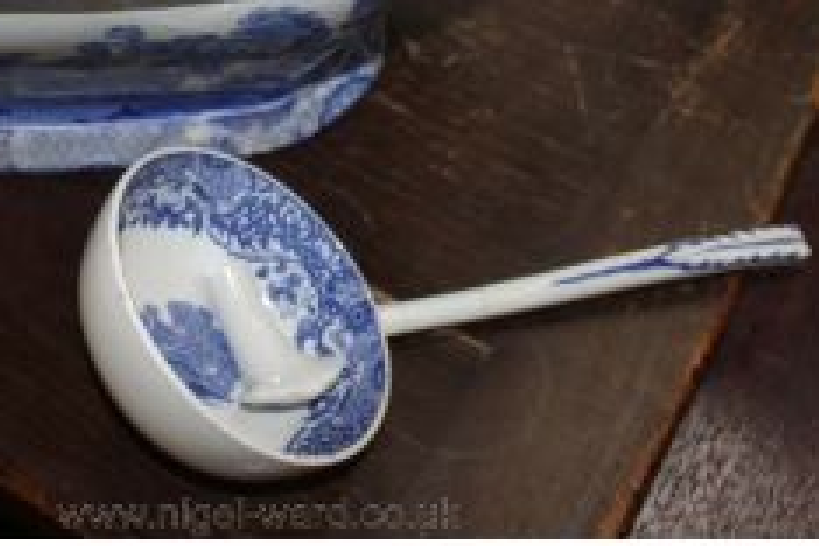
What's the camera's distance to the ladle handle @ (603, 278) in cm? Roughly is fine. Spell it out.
seventy-three centimetres
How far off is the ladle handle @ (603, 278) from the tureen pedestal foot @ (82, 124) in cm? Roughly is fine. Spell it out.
eighteen centimetres
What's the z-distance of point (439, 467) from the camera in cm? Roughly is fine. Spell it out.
seventy centimetres
